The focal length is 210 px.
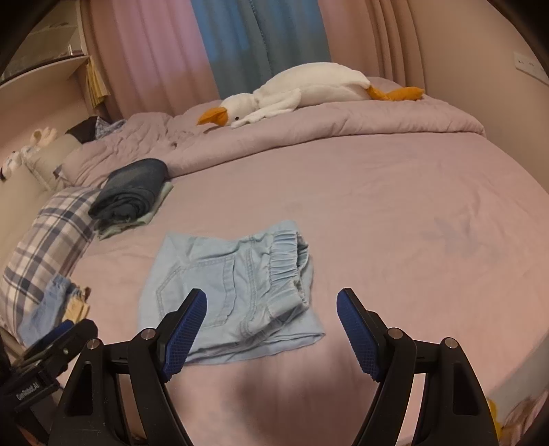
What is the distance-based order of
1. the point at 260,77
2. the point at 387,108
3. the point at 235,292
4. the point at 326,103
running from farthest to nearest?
the point at 260,77 > the point at 326,103 > the point at 387,108 > the point at 235,292

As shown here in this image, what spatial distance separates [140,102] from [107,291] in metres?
1.45

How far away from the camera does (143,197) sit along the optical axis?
18.07 inches

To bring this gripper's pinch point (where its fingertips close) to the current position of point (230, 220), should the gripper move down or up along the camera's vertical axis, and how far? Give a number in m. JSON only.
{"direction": "up", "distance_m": 0.064}

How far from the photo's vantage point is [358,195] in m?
0.36

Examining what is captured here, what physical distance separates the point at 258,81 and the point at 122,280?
1.33 m

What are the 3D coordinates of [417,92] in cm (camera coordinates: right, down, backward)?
(58.5, -58.1, -56.5)

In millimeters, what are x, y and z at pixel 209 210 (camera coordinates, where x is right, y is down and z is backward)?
(-138, -54, -441)

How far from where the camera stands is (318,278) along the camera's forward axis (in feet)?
0.85

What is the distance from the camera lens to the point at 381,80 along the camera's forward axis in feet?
2.82

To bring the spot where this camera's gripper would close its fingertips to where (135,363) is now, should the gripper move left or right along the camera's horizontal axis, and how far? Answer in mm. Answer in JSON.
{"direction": "left", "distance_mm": 49}

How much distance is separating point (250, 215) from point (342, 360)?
28.9cm

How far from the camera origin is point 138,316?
23.2 centimetres

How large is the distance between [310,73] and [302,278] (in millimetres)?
751

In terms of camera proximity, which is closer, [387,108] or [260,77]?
[387,108]

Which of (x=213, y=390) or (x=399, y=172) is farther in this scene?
(x=399, y=172)

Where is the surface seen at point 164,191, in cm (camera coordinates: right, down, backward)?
(-32.0, -12.8, -55.6)

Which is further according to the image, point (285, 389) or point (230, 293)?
point (230, 293)

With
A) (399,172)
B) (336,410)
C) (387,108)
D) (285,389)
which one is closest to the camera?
(336,410)

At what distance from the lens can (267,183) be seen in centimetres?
46.2

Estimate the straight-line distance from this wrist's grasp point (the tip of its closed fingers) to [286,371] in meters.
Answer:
0.12

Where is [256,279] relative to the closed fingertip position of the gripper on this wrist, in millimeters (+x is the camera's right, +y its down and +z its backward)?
(-22, 15, -114)

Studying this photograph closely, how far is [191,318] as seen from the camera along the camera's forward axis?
0.293 ft

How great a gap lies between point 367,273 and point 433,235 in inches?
5.23

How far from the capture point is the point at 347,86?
2.004 feet

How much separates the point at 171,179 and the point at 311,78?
24.24 inches

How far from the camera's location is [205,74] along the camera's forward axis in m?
1.04
